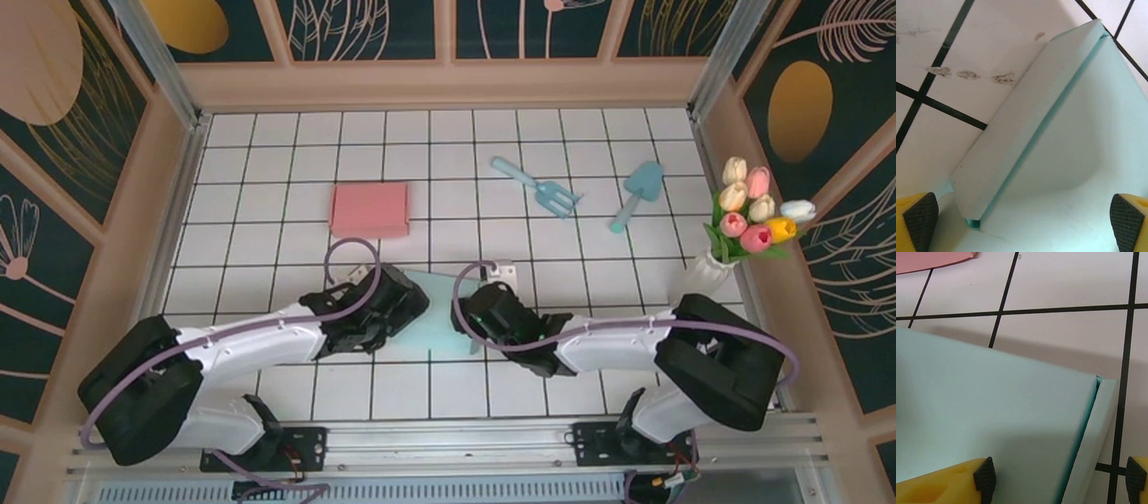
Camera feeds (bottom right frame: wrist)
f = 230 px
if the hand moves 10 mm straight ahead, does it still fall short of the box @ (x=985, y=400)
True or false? true
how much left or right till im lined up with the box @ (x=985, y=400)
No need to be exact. Laterally, the box @ (x=985, y=400) lies away from the gripper tips by 0.03 m to the left.
